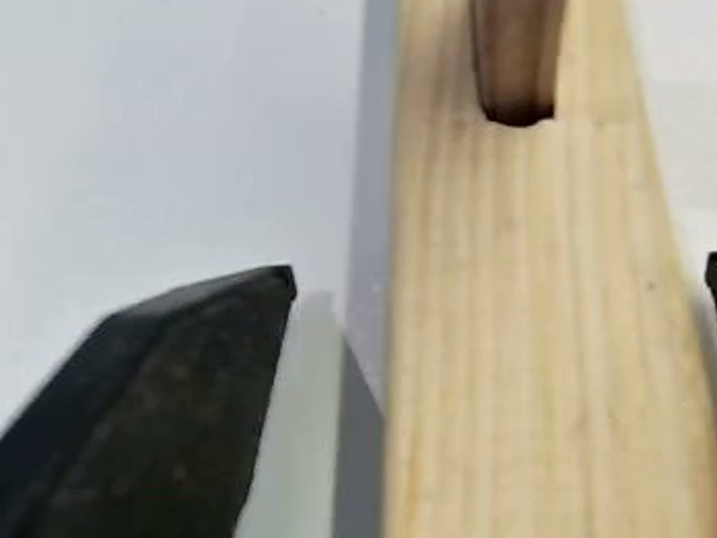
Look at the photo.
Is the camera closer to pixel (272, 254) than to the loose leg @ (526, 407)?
Nope.
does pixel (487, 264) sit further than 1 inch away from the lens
Yep.
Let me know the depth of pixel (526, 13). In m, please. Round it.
About 0.07 meters.
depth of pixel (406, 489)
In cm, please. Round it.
About 7 centimeters.
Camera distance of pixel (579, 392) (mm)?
About 71 millimeters.
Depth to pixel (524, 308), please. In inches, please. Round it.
About 3 inches.
